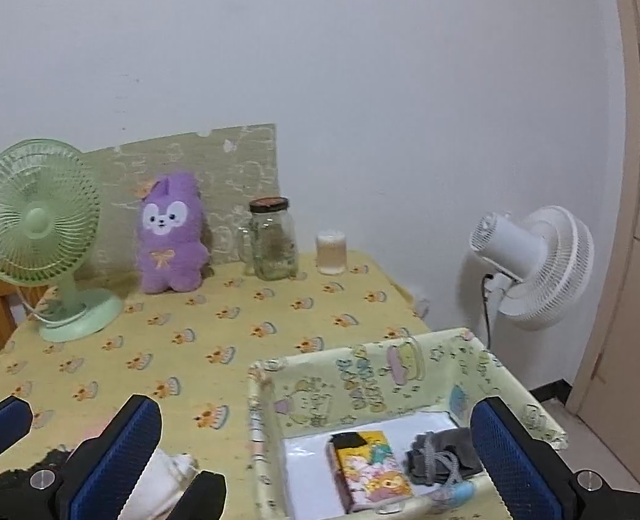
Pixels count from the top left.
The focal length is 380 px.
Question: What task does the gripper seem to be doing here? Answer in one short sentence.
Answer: It seems to be tidying items into or out of a fabric box.

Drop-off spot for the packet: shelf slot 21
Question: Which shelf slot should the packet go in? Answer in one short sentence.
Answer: The packet should go in shelf slot 21.

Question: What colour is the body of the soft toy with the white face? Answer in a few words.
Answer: Purple.

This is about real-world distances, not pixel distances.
Question: How much is the distance from point x=87, y=513 to point x=636, y=300?
Answer: 132.5 centimetres

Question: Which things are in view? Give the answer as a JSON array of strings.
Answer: ["green fan", "white fan", "purple plush toy", "glass jar with dark lid", "small pale cup or candle", "patterned fabric box", "colourful printed packet", "grey cloth item", "yellow patterned tablecloth", "white cloth", "door"]

Question: Estimate the distance from the camera to the white floor fan at x=537, y=263.
Answer: 70.0 centimetres

